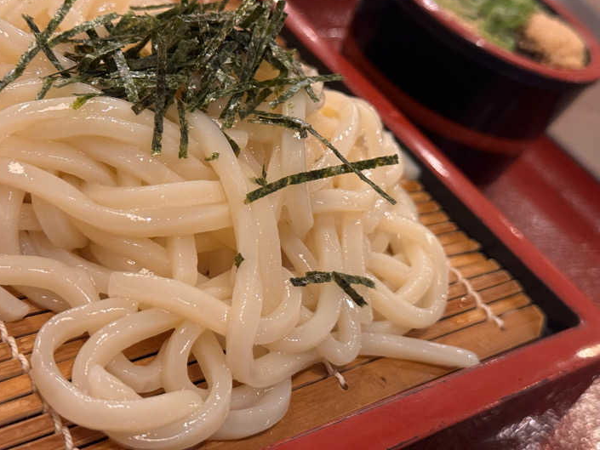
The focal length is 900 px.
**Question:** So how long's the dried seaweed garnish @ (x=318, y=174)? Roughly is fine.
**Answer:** 4 centimetres

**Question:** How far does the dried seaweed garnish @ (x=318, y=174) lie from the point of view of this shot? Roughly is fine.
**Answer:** 22 centimetres

